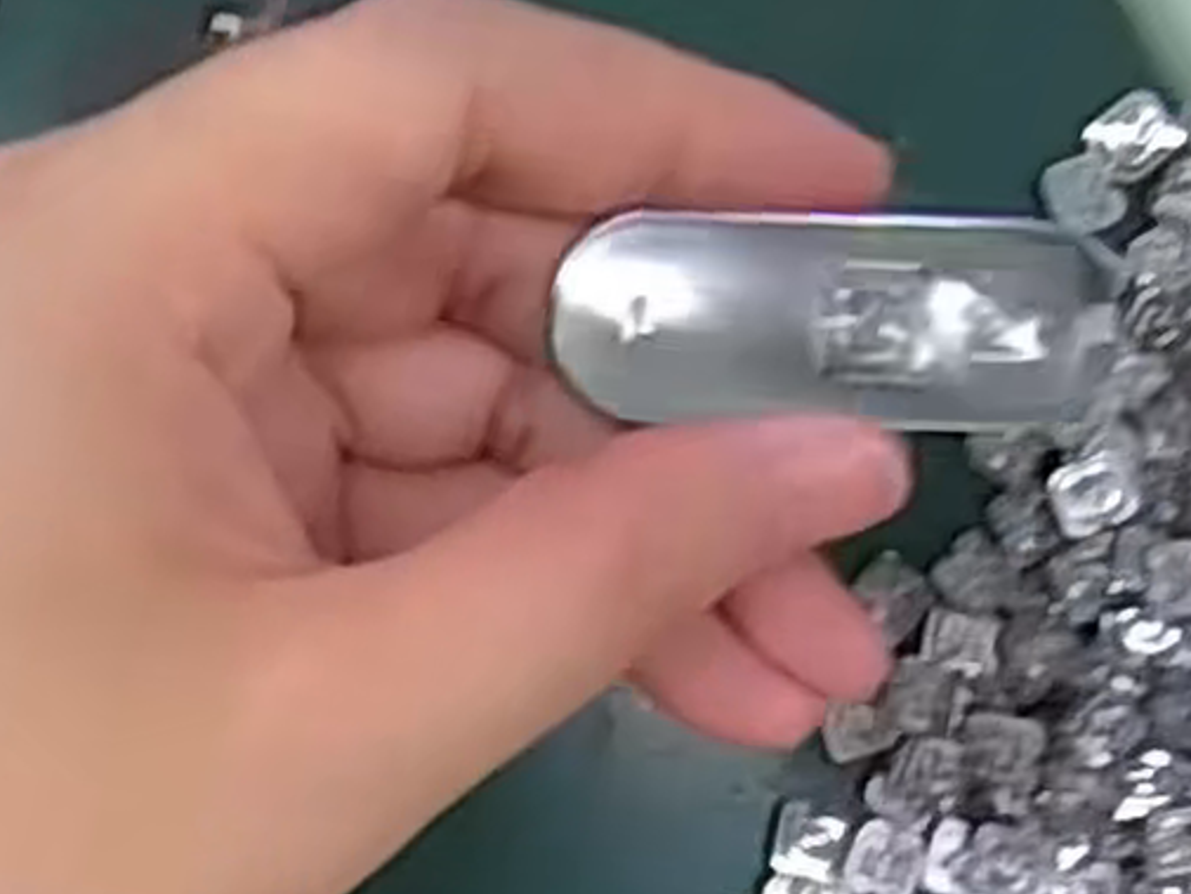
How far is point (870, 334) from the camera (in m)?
0.165
